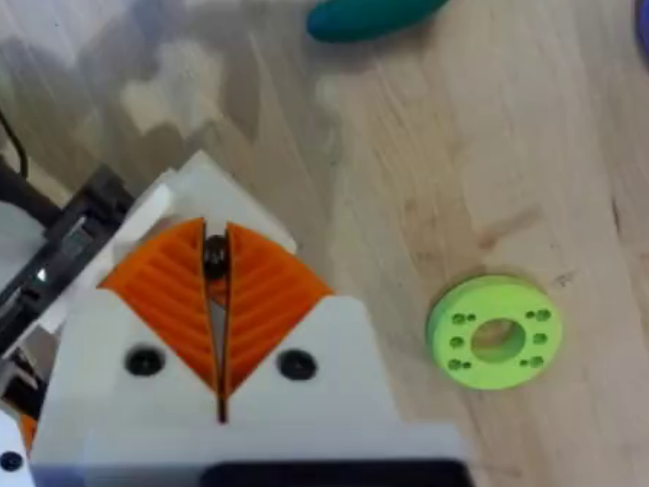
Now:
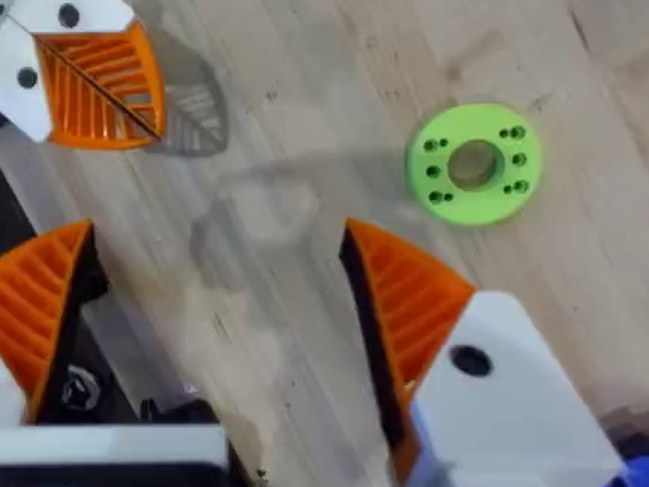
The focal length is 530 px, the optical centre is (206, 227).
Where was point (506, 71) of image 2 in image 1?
[539, 246]
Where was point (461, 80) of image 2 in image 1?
[494, 249]
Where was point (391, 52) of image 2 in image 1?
[429, 216]
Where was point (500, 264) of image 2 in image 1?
[498, 412]
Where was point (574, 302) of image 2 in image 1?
[557, 446]
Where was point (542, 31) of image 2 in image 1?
[581, 213]
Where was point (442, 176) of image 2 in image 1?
[464, 347]
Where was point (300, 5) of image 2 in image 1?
[340, 157]
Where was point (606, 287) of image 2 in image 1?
[587, 436]
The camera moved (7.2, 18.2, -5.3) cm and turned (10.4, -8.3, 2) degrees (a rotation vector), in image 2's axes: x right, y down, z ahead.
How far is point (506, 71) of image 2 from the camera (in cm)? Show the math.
Match in image 1: (539, 246)
Lens distortion: small
Corrected for the turn = (539, 246) rotated by (-10.4, 8.3, -2) degrees = (670, 337)
Disparity in y = 337 − 71 = 266 px
Pixels from centre = 337 − 227 = 110 px
Depth = (focal length × move down − pixels from centre × move ahead) ÷ disparity = (530 × 18.2 − 110 × (-5.3)) ÷ 266 = (9646 − (-583)) ÷ 266 = 10229 ÷ 266 = 38.5 cm
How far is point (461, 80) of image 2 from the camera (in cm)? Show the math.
Match in image 1: (494, 249)
Lens distortion: small
Corrected for the turn = (494, 249) rotated by (-10.4, 8.3, -2) degrees = (614, 342)
Disparity in y = 342 − 80 = 262 px
Pixels from centre = 342 − 227 = 115 px
Depth = (focal length × move down − pixels from centre × move ahead) ÷ disparity = (530 × 18.2 − 115 × (-5.3)) ÷ 262 = (9646 − (-609.5)) ÷ 262 = 10255.5 ÷ 262 = 39.1 cm
